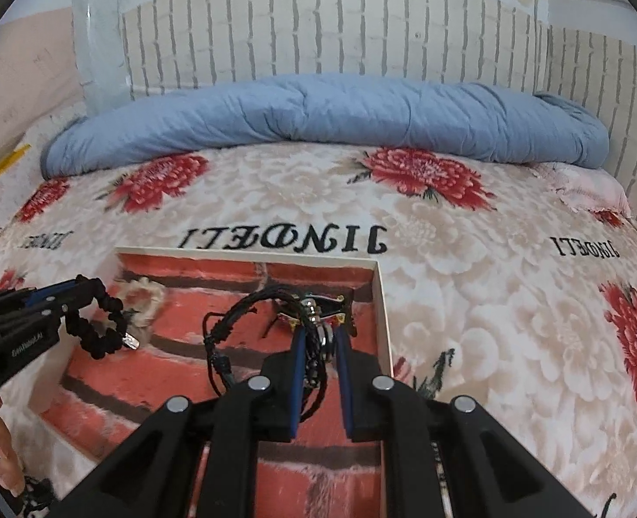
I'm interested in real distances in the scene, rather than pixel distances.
How far would I have to move to get from the point at column 306, row 484 to the point at column 265, row 149 in a straight line? Tell me briefly.

~60.0 cm

How far would I have to move to get from the point at column 300, row 490 to the point at column 225, row 123 in a straight line? Tell me briefly.

~67.4 cm

How far would I have to move to get from the point at column 361, row 253 to the point at column 195, row 86 in a straight line? Tell me briefly.

~100.4 cm

